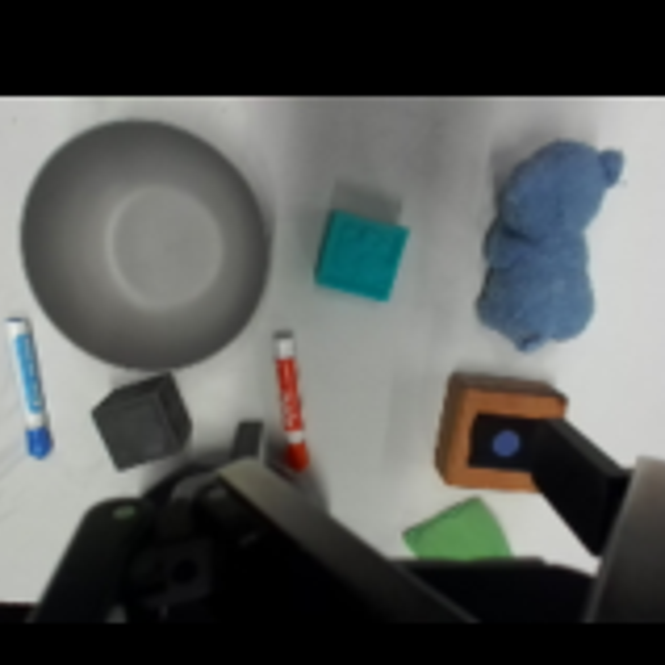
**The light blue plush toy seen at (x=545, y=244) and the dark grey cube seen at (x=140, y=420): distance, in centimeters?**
around 33.5 cm

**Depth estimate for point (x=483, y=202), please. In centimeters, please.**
around 42.4 cm

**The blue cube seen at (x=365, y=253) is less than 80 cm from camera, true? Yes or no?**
yes

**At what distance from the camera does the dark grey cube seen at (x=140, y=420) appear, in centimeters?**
around 38.4 cm

